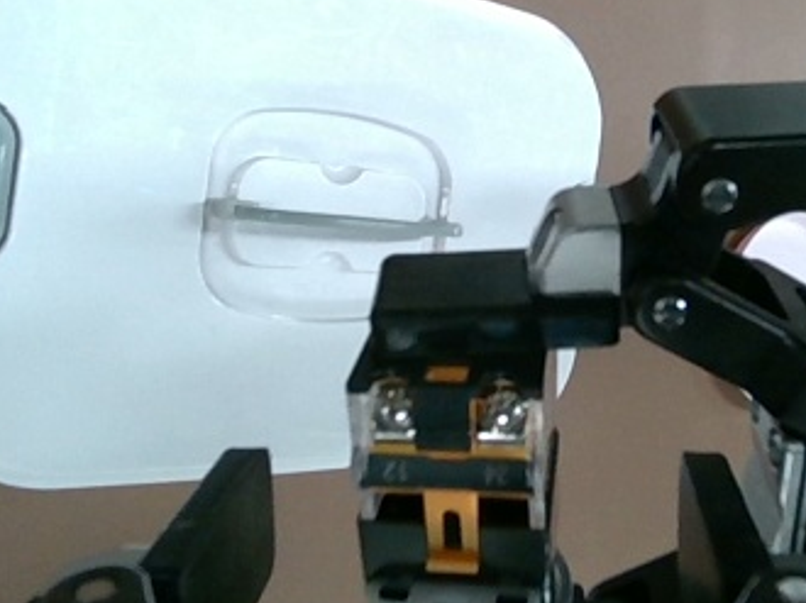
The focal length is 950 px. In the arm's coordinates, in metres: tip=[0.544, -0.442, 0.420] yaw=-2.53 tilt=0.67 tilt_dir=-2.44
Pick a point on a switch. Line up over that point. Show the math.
Switch: pixel (460, 477)
Where the gripper would land: (473, 524)
Gap right in the picture ≈ -0.011 m
Gap up in the picture ≈ 0.015 m
Picture right, in the arm's axes = (cos(yaw), sin(yaw)) = (cos(-2.53), sin(-2.53)) = (-0.819, -0.574)
Picture up, in the arm's axes = (-sin(yaw), cos(yaw)) = (0.574, -0.819)
Move = gap right * picture right + gap up * picture up = -0.011 * (-0.819, -0.574) + 0.015 * (0.574, -0.819) = (0.018, -0.006) m
Goal = tip + move = (0.544, -0.442) + (0.018, -0.006) = (0.562, -0.448) m
Length of the move = sqrt(0.018^2 + (-0.006)^2) = 0.019 m
Lined up before moving (within 0.02 m)? 0.019 < 0.02, so yes
